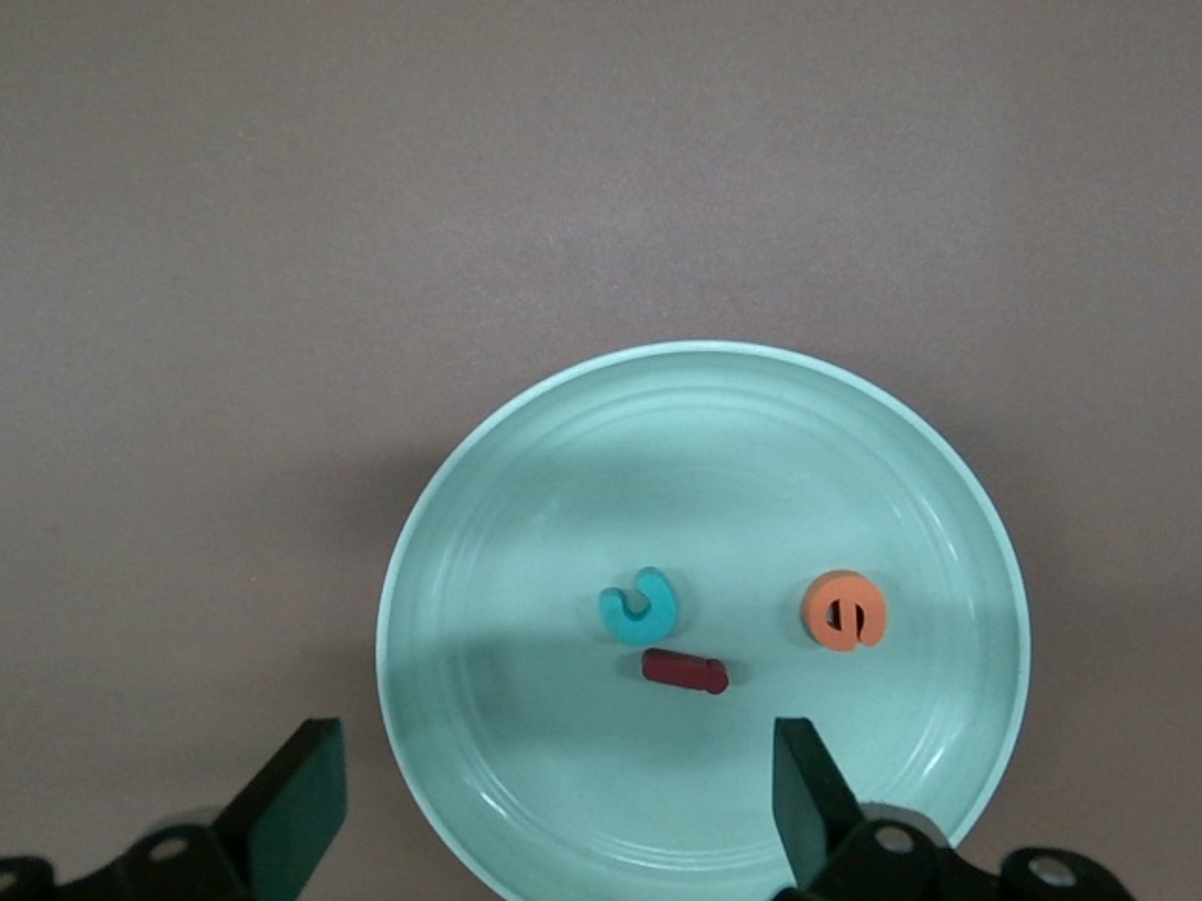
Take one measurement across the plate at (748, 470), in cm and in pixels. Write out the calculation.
Physical span ≈ 19.4 cm
Edges: (380, 621), (1026, 621)
Apparent span = 1026 − 380 = 646 px
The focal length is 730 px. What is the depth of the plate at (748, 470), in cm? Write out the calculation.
Distance from the camera = focal length × physical span ÷ apparent span = 730 × 19.4 ÷ 646 = 21.9 cm
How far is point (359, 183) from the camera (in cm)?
23.1
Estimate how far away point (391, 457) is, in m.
0.24
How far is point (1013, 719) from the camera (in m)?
0.22
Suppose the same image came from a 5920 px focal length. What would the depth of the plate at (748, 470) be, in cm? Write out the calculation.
Distance from the camera = focal length × physical span ÷ apparent span = 5920 × 19.4 ÷ 646 = 177.8 cm
